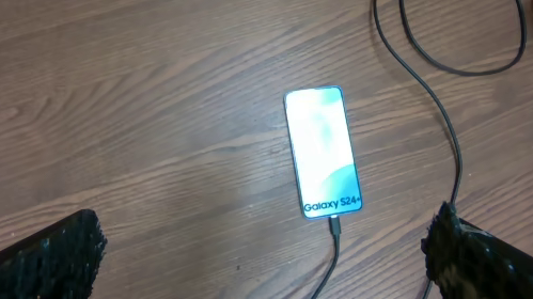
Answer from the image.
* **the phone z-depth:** 434 mm
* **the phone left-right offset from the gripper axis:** right by 64 mm
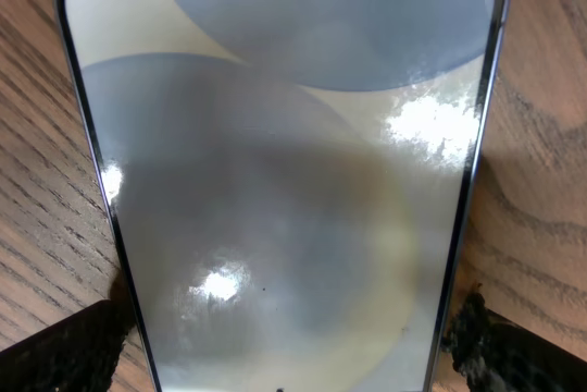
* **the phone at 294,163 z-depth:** 70 mm
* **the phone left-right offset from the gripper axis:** right by 1 mm
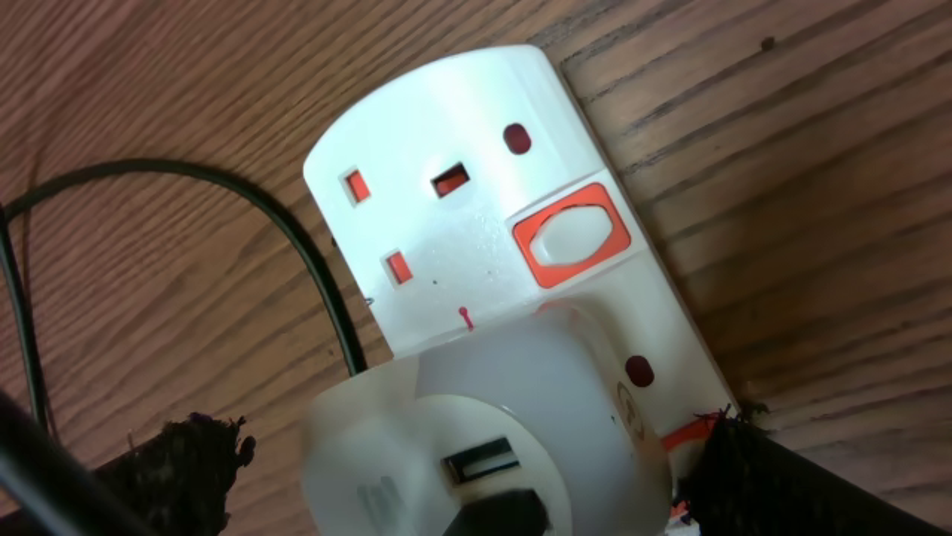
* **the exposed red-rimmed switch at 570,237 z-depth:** 101 mm
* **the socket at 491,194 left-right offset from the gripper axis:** right by 4 mm
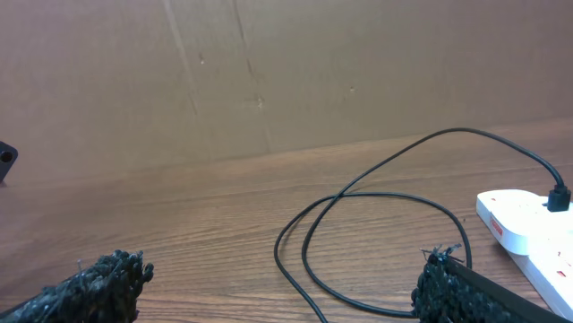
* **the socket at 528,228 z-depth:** 255 mm
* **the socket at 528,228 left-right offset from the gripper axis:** right by 216 mm
